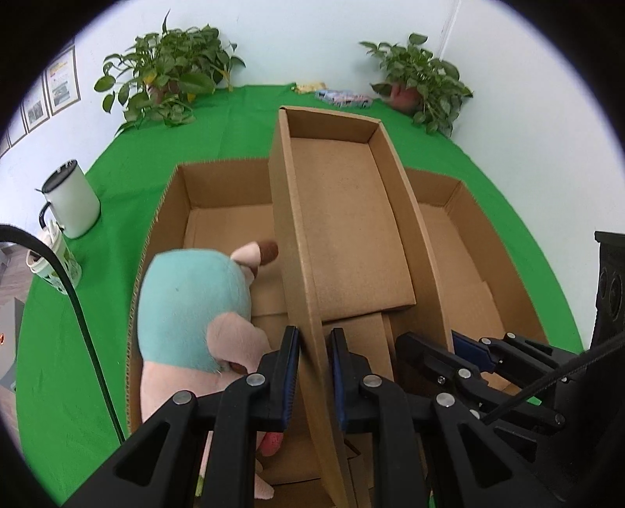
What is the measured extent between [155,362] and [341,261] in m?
0.137

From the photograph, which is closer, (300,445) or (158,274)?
(158,274)

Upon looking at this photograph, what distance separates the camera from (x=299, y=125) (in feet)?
0.537

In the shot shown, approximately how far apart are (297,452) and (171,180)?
315 mm

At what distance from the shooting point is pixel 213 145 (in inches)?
16.67

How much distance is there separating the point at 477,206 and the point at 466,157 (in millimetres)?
553

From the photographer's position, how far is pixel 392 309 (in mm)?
149

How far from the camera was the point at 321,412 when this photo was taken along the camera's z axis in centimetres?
10.4

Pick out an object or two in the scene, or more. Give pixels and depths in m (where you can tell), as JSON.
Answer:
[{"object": "narrow cardboard tray", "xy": [351, 234], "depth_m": 0.156}, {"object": "plush toy", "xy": [191, 305], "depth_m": 0.139}, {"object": "large open cardboard box", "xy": [168, 218], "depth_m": 0.228}, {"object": "green-covered bench", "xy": [58, 351]}, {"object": "paper cup", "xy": [70, 265]}]

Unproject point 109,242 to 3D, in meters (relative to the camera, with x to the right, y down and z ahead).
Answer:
(-0.303, -0.041, 0.257)

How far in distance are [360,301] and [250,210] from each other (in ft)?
0.777

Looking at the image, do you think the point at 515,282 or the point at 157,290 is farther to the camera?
the point at 515,282

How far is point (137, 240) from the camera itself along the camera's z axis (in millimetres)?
267

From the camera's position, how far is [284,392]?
7.5cm

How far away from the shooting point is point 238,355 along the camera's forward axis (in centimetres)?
13.9

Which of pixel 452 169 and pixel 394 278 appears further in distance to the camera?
pixel 452 169

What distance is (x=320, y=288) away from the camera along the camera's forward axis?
0.139m

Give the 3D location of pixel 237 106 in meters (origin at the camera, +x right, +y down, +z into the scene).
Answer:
(-0.232, -0.495, 0.573)
